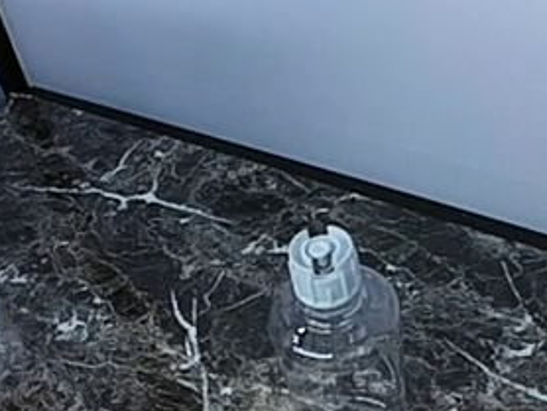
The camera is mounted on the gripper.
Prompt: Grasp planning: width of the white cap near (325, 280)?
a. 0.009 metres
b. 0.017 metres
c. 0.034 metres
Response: c

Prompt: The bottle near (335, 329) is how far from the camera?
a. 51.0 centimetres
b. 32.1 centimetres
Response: b

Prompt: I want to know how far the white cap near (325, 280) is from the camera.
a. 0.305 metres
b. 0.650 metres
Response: a

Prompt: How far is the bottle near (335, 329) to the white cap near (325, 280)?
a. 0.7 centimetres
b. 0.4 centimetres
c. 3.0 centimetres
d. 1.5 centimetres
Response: c

